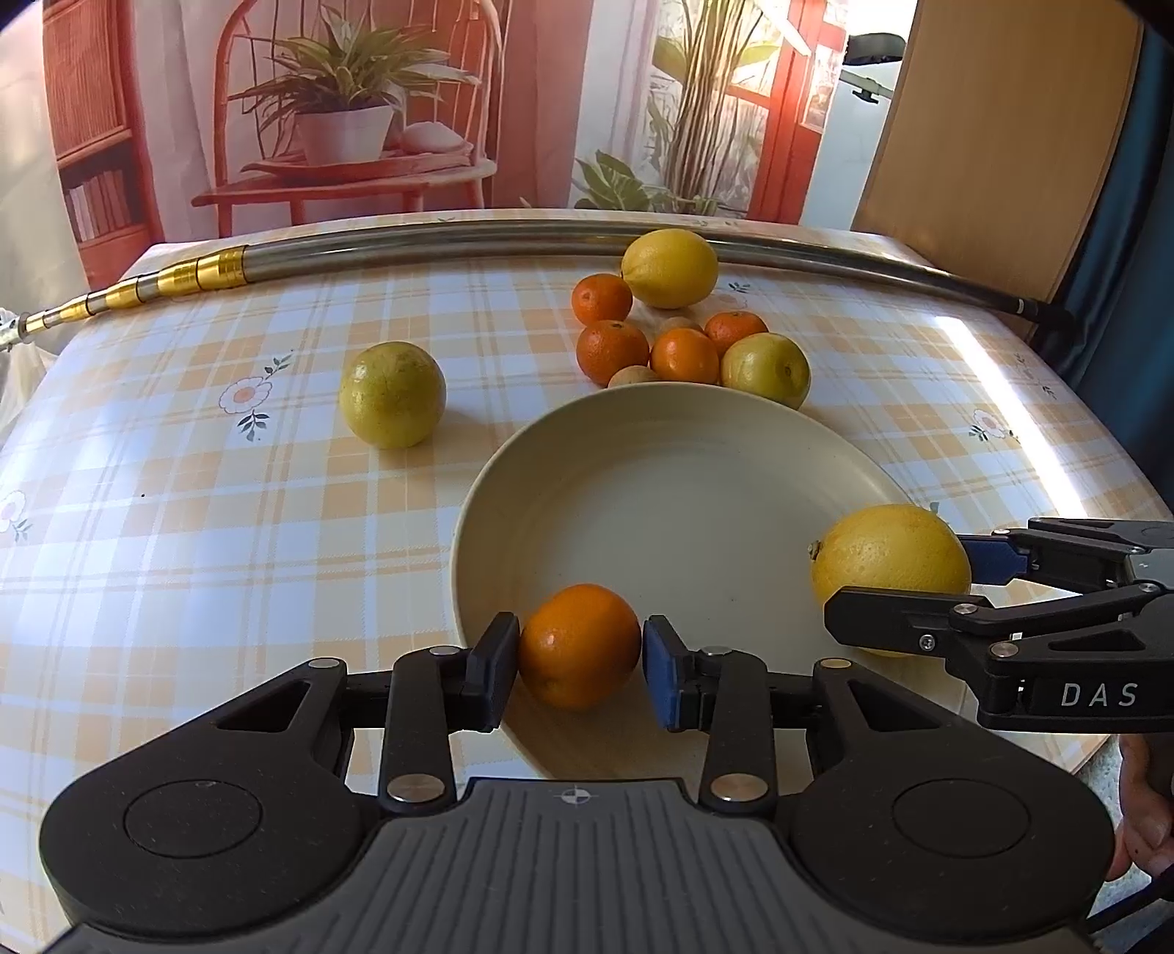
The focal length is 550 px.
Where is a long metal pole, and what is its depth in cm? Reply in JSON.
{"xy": [381, 246], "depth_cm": 34.2}
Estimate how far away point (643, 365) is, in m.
0.26
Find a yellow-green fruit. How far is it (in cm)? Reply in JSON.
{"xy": [393, 389], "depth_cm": 21.0}
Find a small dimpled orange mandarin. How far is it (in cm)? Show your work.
Pixel: (601, 296)
Edges: (572, 300), (631, 294)
Size in pixels = sqrt((631 - 572)**2 + (300 - 294)**2) = 59 px
Real size ~ 3.4 cm
Distance = focal length * real size / size in pixels = 550 * 3.4 / 59 = 31.7 cm
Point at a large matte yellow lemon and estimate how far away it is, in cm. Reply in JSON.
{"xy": [890, 544], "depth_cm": 15.5}
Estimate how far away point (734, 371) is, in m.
0.25
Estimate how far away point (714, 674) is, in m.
0.10
